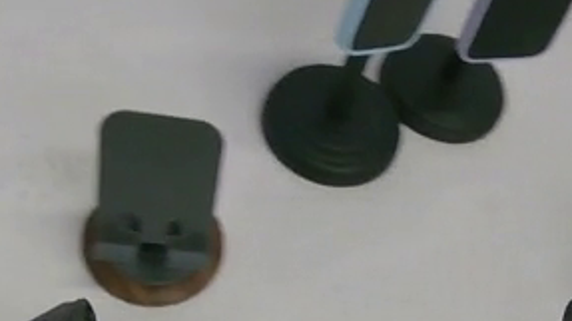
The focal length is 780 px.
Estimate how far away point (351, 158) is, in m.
0.592
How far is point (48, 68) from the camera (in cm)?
58.5
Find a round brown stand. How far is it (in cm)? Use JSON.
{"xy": [148, 296], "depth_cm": 50.3}
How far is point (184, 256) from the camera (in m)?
0.477
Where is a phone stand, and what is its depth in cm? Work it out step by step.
Pixel: (154, 232)
Endpoints: (98, 203), (215, 218)
Size in the image = √((215 − 98)² + (218 − 203)²) = 118 px
Real size ≈ 6.7 cm
Distance = focal length × real size / size in the image = 780 × 6.7 / 118 = 44.3 cm
